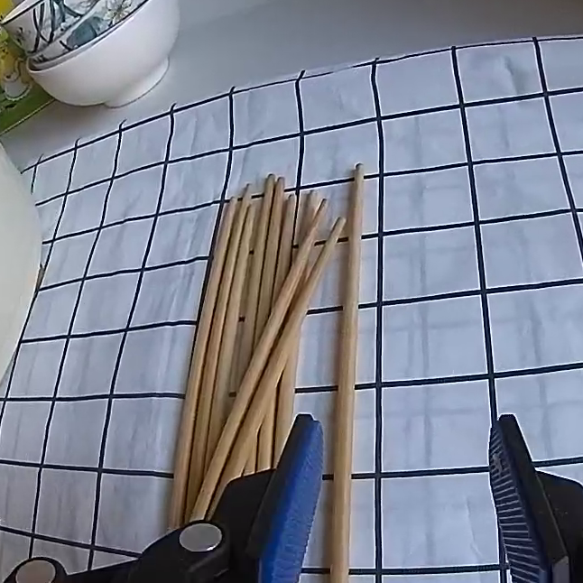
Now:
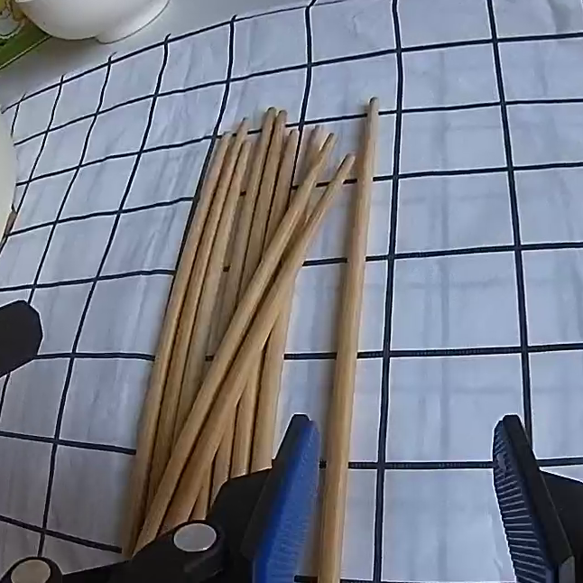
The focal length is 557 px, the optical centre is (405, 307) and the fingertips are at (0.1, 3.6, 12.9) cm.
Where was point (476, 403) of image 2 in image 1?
[452, 421]
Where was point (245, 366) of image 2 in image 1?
[264, 400]
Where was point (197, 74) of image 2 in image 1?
[202, 143]
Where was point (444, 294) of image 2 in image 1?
[424, 334]
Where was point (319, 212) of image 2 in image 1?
[319, 267]
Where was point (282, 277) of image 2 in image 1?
[290, 324]
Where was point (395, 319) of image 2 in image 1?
[384, 356]
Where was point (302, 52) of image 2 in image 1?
[295, 122]
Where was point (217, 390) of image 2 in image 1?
[241, 421]
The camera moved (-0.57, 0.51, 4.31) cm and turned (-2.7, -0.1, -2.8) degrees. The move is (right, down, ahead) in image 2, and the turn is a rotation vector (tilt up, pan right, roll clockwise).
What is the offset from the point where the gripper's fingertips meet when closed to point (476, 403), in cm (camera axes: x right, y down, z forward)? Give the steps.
Match in image 1: (452, 421)
Lens distortion: small
Without the rotation = (452, 421) rotated by (2.7, 0.1, 2.8) degrees = (448, 396)
Shift in x = 448 - 476 = -28 px
Pixels from centre = 448 - 405 = 43 px
Depth = (focal length * move right - pixels from centre * move ahead) / shift = (557 * (-0.57) - 43 * 4.31) / (-28) = (-317.49 - 185.33) / (-28) = -502.82 / (-28) = 18.0 cm
Right of the camera = (x - centre x) * depth / focal length = (476 - 405) * 18.0 / 557 = 2.3 cm
Down from the camera = (y - centre y) * depth / focal length = (403 - 307) * 18.0 / 557 = 3.1 cm
Offset = (right, down, depth) - fingertips = (2.3, 3.1, 18.0) - (0.1, 3.6, 12.9) = (2.2, -0.5, 5.1) cm
Would the fingertips close on that exact spot? no
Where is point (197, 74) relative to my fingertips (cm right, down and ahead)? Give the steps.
Match in image 1: (202, 143)
Lens distortion: too large to triangulate
Depth ≈ 27.8 cm
Right of the camera ≈ -11.7 cm
Down from the camera ≈ -13.1 cm
Offset = (right, down, depth) - fingertips = (-11.7, -13.1, 27.8) - (0.1, 3.6, 12.9) = (-11.8, -16.7, 14.9) cm
Would the fingertips close on that exact spot? no
